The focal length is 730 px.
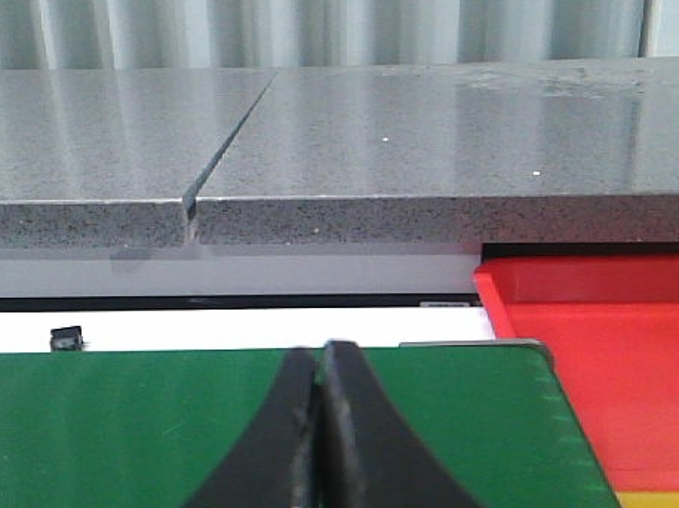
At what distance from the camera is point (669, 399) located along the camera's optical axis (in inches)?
18.11

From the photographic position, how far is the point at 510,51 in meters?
1.079

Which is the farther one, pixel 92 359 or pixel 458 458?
pixel 92 359

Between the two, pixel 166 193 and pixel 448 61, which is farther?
pixel 448 61

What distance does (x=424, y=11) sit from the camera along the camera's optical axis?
105.3cm

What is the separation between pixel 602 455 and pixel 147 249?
0.342m

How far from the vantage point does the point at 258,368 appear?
374mm

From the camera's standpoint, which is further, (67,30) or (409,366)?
(67,30)

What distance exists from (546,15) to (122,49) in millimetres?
635

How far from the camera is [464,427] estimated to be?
0.330 meters

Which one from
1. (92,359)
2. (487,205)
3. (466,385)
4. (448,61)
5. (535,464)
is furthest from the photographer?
(448,61)

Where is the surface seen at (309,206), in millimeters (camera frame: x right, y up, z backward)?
(-22, 35, -533)

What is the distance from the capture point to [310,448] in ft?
0.280

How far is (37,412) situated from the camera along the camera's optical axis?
1.129 ft

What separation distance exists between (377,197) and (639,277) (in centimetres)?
20.5

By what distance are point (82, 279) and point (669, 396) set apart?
426mm

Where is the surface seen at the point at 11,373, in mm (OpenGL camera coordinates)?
(-167, -61, -374)

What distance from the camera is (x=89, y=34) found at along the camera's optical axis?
1.110 m

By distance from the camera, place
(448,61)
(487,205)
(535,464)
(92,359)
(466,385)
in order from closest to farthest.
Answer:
(535,464) → (466,385) → (92,359) → (487,205) → (448,61)

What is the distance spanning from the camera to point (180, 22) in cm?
108.6

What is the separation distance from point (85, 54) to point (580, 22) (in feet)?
2.484

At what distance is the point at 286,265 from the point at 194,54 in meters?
0.641

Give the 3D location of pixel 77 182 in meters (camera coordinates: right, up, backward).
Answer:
(-0.208, 0.057, -0.574)
